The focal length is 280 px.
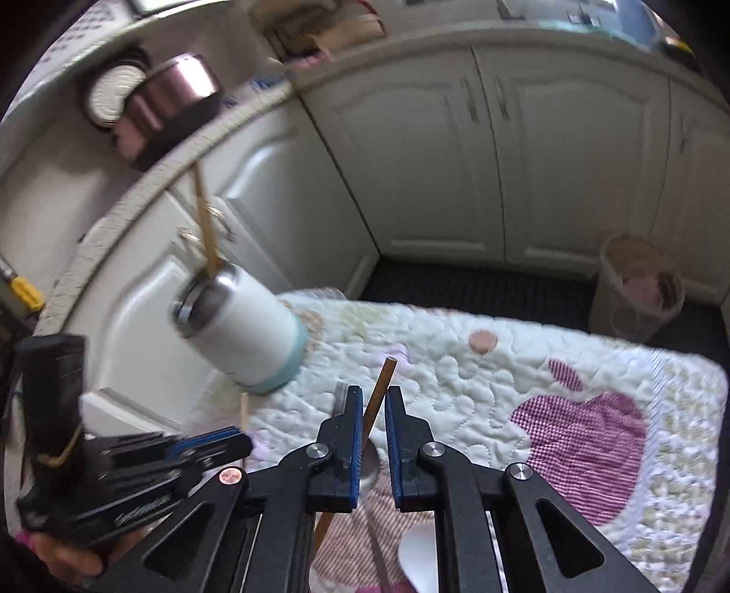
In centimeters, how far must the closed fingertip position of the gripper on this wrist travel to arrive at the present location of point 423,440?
4.7

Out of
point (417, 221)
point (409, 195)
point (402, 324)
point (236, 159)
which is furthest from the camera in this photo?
point (417, 221)

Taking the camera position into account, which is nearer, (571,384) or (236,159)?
(571,384)

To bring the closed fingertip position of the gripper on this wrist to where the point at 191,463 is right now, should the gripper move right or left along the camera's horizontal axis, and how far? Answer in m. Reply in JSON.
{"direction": "left", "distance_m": 0.102}

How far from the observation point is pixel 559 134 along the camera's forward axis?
15.78 inches

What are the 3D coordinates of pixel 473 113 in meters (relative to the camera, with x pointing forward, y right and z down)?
(0.462, 0.236, -0.465)

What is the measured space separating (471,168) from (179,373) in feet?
2.630

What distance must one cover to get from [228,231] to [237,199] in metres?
0.075

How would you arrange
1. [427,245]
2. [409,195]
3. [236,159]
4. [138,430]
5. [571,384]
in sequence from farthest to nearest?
[427,245] → [409,195] → [236,159] → [138,430] → [571,384]

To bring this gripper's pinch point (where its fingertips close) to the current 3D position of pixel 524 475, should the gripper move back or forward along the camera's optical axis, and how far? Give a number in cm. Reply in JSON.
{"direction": "back", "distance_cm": 6.9}

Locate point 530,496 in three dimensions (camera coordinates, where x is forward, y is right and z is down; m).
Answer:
(0.052, 0.041, 0.043)

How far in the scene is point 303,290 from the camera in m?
0.730

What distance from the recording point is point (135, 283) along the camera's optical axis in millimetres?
355

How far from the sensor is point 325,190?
0.731 metres

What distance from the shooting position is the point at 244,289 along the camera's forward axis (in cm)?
23.4

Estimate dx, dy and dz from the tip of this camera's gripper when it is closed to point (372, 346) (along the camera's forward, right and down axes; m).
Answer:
(0.144, 0.004, -0.015)

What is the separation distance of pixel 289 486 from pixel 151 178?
50.8 cm

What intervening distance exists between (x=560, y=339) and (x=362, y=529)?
229 mm

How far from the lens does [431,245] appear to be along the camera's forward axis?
90.0cm

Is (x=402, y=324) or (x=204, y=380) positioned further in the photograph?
(x=204, y=380)

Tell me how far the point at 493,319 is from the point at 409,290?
72.7 cm

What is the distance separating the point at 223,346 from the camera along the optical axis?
230 millimetres

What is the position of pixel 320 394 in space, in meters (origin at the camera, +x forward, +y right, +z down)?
(0.266, -0.046, 0.069)

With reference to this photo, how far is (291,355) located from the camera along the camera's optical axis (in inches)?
11.13

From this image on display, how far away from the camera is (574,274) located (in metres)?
0.699

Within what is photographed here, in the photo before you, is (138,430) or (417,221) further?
(417,221)

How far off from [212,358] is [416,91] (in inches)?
25.58
